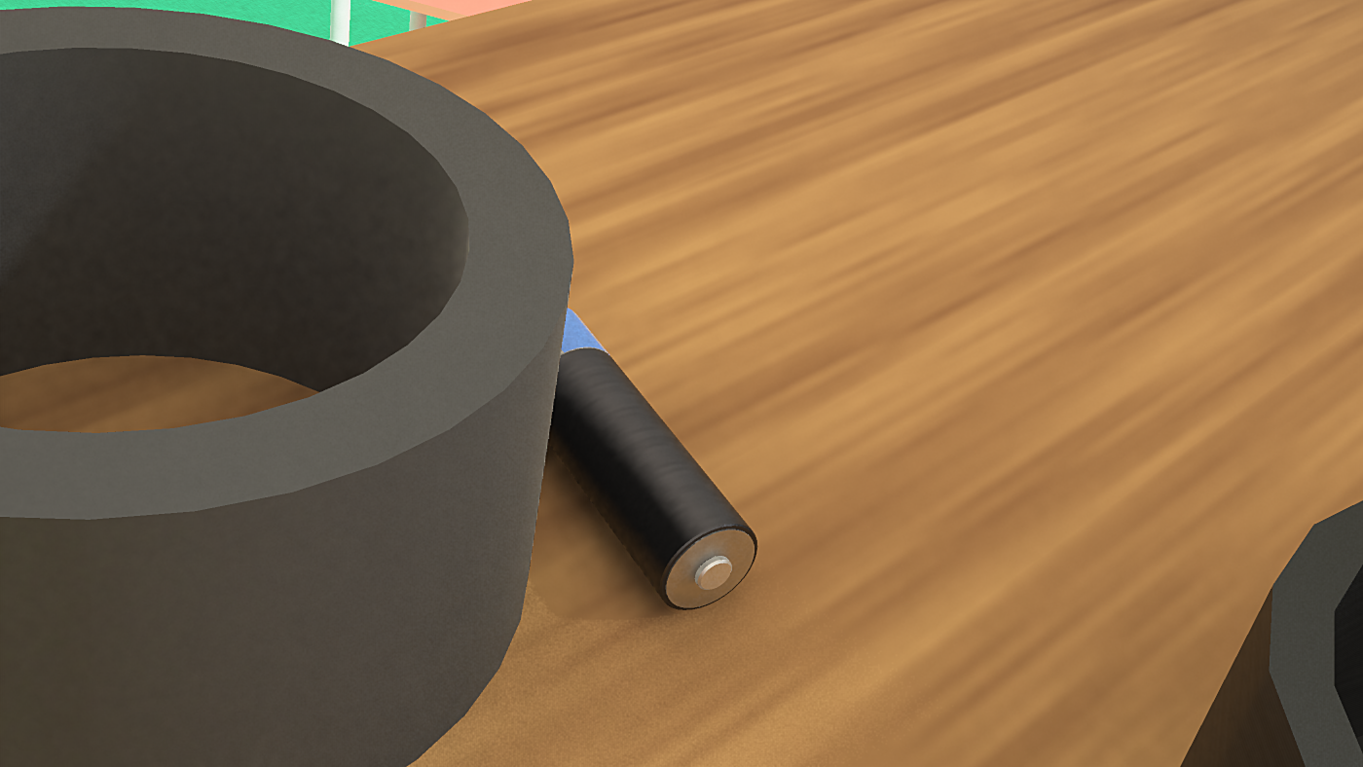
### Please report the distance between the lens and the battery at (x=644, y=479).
213 mm

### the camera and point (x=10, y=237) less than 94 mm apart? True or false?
false

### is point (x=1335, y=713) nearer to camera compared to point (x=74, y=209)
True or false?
true

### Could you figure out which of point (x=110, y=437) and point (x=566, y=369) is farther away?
point (x=566, y=369)

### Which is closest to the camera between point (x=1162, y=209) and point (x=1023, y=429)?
point (x=1023, y=429)

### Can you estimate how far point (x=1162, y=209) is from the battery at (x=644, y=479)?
154 mm

